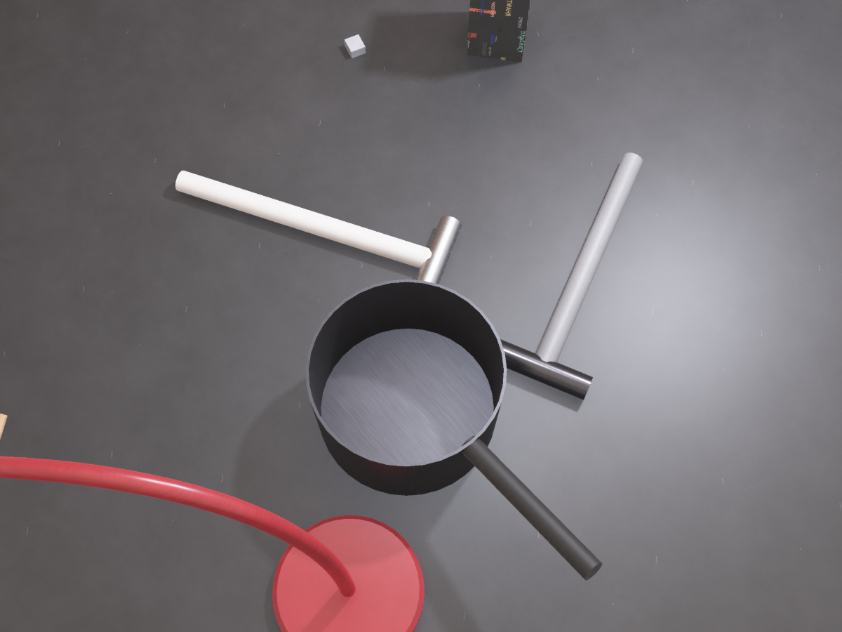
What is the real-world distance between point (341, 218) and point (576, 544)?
0.50m

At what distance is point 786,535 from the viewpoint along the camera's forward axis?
3.664ft

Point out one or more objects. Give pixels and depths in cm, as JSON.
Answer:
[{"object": "pot", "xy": [419, 398], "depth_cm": 117.5}]

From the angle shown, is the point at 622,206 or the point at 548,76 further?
the point at 548,76

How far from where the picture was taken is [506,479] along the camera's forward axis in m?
1.01

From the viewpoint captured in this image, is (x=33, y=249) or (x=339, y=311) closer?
(x=339, y=311)

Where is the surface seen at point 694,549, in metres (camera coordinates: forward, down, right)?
(1.110, 0.241, 0.282)

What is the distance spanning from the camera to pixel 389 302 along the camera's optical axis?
1.15m

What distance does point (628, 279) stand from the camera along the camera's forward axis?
1.24 meters

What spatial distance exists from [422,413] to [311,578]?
211 mm

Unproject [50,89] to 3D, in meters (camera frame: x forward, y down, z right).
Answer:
(1.352, -0.284, -0.465)

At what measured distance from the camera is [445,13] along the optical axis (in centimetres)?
140.3

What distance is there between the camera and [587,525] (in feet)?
3.68

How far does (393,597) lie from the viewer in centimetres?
107.2

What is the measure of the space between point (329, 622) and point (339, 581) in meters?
0.08

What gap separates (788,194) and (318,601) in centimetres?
72.5

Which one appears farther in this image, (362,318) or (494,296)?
(494,296)

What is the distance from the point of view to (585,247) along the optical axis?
1234 millimetres
